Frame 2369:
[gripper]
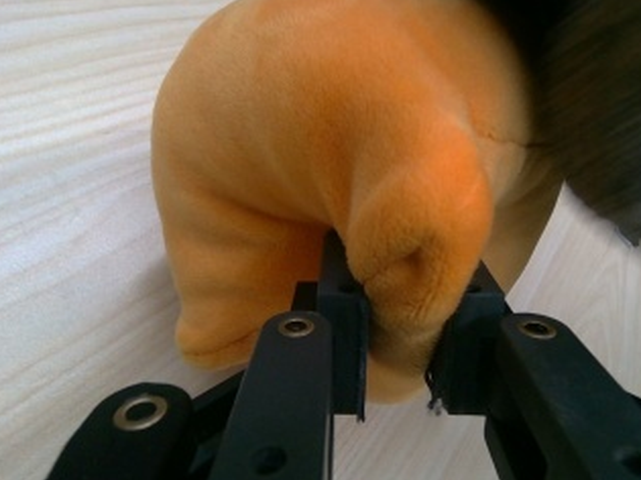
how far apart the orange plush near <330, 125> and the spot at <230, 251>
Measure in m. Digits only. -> 0.045
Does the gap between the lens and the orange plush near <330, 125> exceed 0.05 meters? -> Yes
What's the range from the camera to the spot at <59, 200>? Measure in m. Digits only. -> 0.163
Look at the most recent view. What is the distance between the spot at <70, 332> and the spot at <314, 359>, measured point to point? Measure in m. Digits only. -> 0.108
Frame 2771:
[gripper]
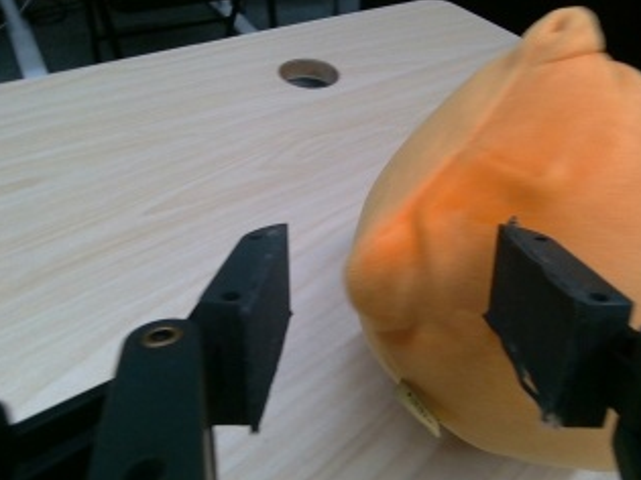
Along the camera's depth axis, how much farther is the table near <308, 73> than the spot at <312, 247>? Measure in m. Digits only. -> 0.130
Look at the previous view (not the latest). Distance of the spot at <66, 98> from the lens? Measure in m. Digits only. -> 0.187
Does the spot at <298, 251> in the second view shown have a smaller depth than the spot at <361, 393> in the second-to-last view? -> No
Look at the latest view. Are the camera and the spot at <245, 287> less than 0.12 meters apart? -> Yes
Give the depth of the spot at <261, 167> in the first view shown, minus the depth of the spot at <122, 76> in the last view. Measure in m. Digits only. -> -0.255
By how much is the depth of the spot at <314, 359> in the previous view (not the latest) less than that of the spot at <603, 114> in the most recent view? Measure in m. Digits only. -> 0.056
